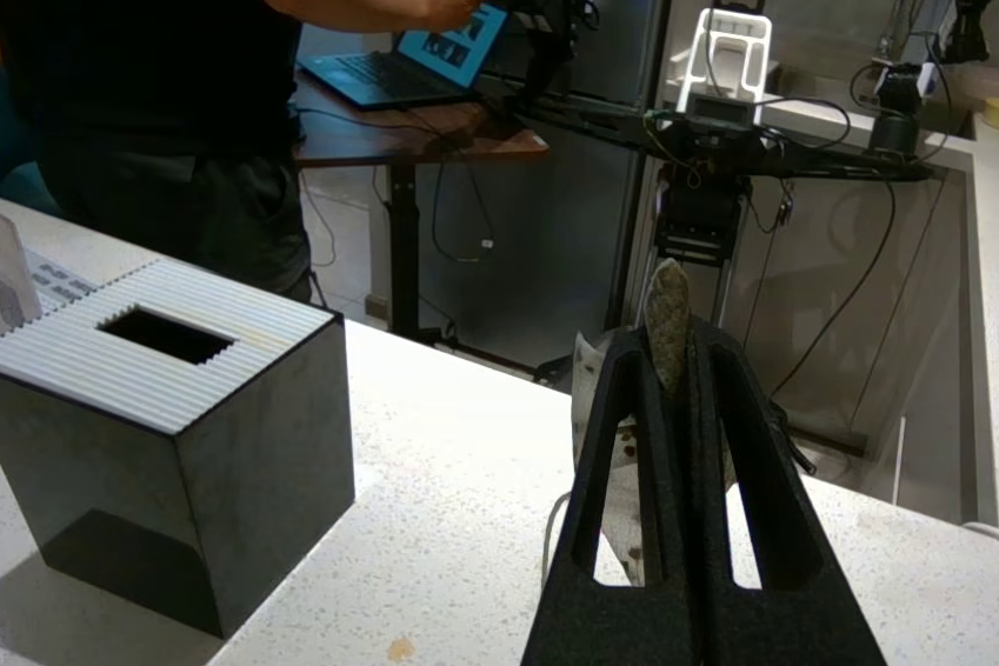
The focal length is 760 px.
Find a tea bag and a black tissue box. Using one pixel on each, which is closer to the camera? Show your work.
Tea bag: pixel (664, 310), depth ≈ 11.7 cm
Black tissue box: pixel (162, 419), depth ≈ 36.1 cm
Depths: 11.7 < 36.1
Closer: tea bag
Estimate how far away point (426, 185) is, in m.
1.76
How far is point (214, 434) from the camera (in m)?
0.38
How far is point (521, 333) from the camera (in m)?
1.91
